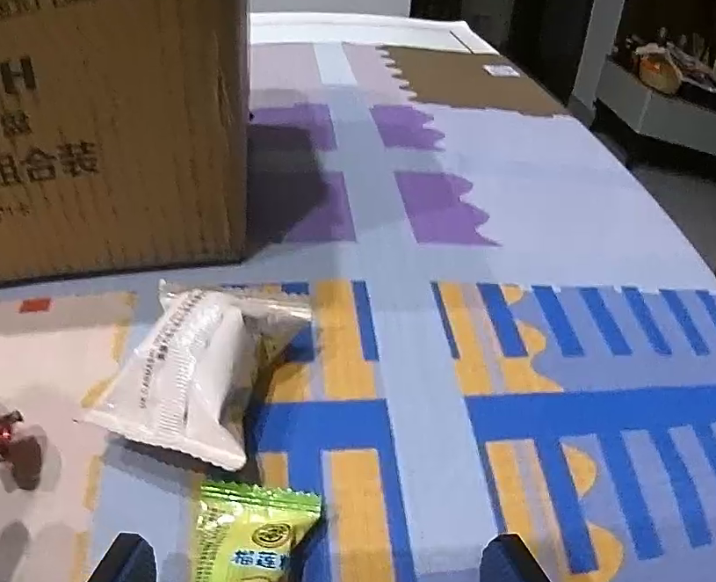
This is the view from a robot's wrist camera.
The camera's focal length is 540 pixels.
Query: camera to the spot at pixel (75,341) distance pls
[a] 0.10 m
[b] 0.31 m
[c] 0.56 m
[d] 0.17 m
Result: [d] 0.17 m
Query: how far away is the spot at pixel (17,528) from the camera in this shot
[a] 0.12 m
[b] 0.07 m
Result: [a] 0.12 m
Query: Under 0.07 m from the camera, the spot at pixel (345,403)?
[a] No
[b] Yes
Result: [a] No
